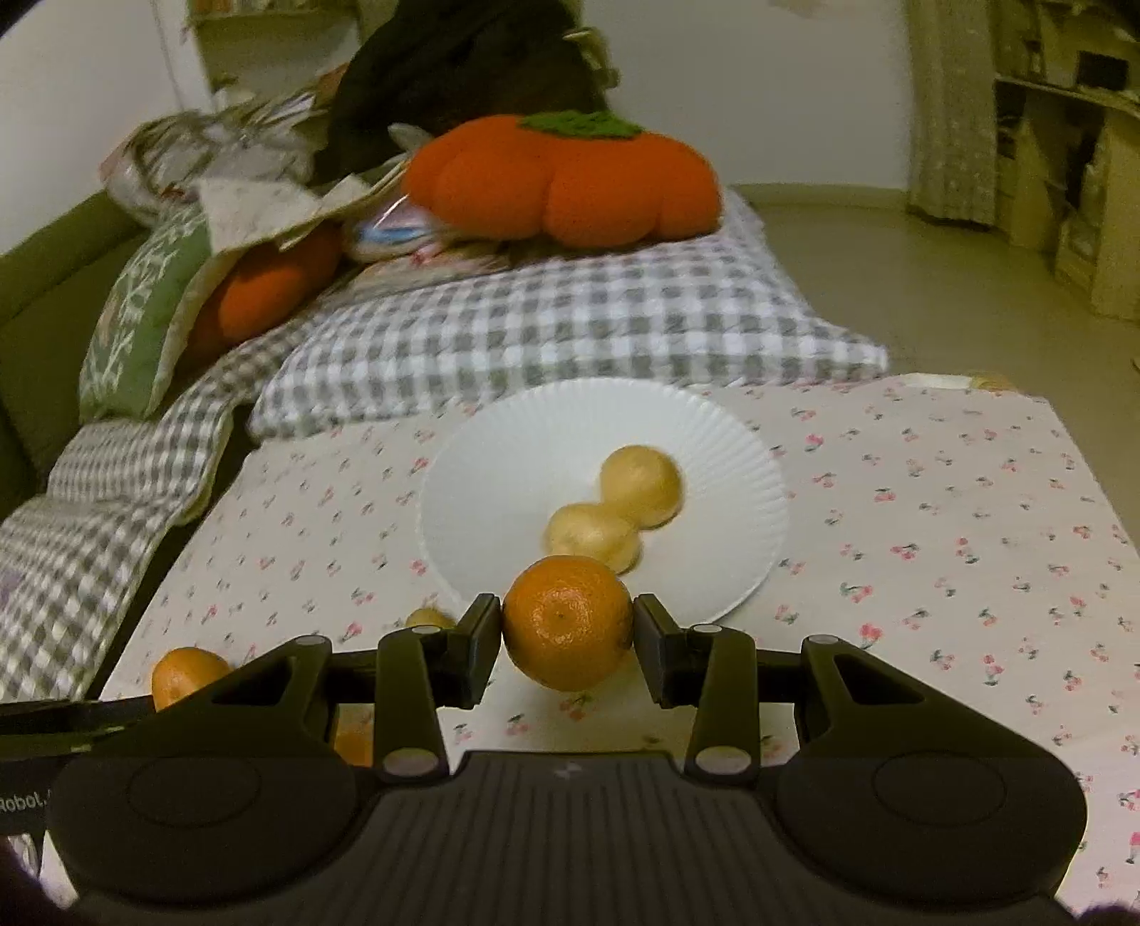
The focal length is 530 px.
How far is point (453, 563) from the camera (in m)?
0.29
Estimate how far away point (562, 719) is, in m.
0.25
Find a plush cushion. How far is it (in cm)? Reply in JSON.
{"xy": [172, 274], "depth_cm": 48.0}
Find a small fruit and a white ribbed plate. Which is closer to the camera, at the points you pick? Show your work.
Small fruit: at (568, 612), depth ≈ 13.3 cm
White ribbed plate: at (532, 454), depth ≈ 36.0 cm
Comparison: 13.3 < 36.0
Closer: small fruit
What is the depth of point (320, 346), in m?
0.50
